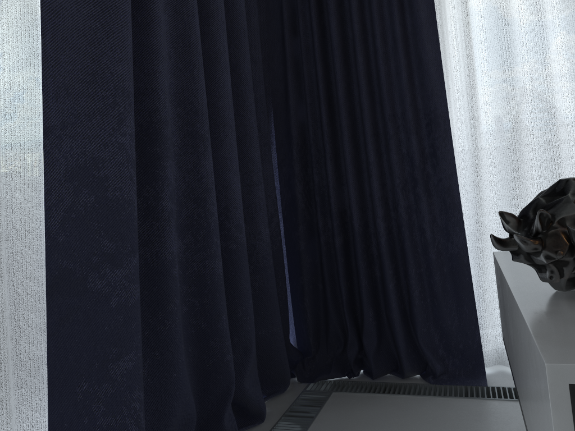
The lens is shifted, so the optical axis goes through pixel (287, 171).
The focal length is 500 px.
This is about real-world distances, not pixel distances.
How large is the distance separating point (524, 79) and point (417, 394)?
3.84 ft

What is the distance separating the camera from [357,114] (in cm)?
195

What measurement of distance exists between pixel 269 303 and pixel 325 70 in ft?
2.98

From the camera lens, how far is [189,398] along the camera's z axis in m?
1.24

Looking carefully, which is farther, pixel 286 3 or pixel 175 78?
pixel 286 3

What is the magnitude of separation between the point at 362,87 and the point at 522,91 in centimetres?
57

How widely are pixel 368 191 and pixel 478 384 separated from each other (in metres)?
0.76

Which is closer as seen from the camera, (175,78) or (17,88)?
(17,88)

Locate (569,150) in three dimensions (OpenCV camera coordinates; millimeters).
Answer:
(997, -75, 1756)

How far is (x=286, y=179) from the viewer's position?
1.99 m

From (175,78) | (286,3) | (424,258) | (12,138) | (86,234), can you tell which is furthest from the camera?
(286,3)

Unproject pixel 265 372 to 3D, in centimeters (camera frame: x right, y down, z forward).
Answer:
(-8, 70, 172)

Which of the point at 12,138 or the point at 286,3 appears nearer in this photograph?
the point at 12,138

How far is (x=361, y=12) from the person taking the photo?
1921 mm

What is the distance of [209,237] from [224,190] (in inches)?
7.9

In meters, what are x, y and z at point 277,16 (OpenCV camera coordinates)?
(-0.04, -0.64, 2.04)

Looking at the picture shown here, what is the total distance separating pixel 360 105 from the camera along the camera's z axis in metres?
1.94

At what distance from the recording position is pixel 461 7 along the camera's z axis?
6.13ft

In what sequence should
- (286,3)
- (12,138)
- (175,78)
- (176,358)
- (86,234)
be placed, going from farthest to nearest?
(286,3), (175,78), (176,358), (86,234), (12,138)

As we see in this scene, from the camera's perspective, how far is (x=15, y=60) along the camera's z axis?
0.90 metres

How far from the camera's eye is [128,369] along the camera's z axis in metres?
1.00

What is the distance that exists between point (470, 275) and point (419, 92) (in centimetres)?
69

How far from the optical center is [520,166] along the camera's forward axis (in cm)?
176
